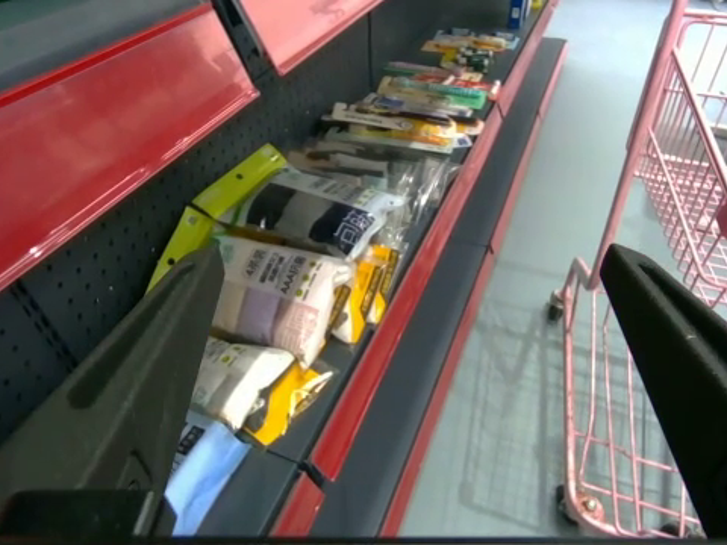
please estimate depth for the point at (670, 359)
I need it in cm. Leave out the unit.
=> 9.7
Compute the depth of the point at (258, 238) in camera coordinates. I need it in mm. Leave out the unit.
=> 632
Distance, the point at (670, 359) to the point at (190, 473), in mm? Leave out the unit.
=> 436
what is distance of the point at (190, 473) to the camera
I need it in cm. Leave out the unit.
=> 44.1
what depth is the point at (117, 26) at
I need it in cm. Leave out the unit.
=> 17.0
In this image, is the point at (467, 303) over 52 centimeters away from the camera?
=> Yes.
